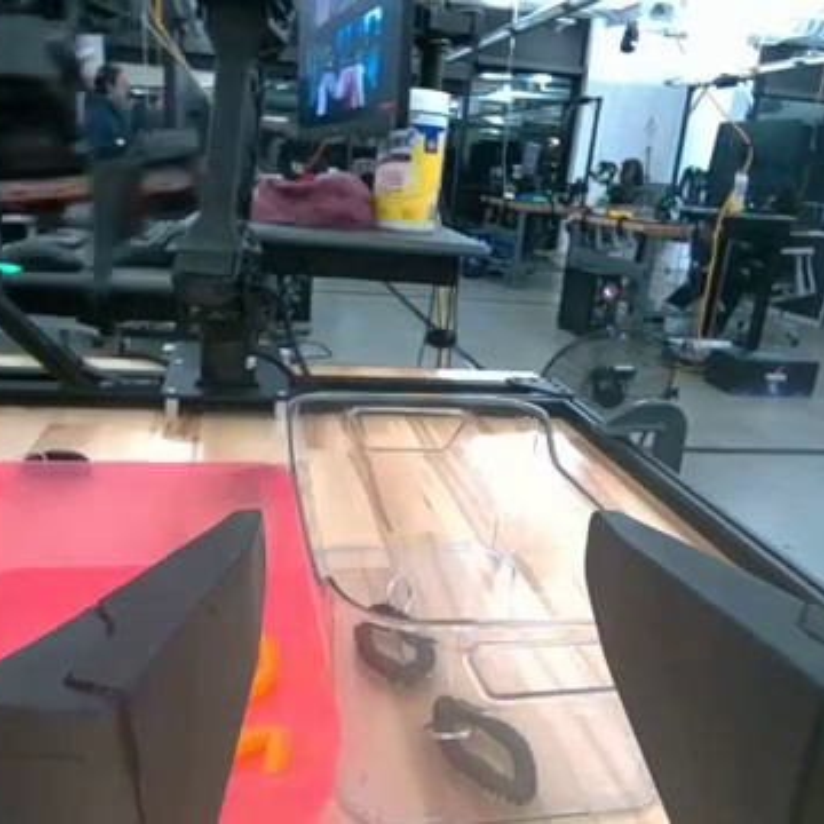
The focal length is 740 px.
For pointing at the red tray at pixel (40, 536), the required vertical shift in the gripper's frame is down.
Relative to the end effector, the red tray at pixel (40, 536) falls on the left.
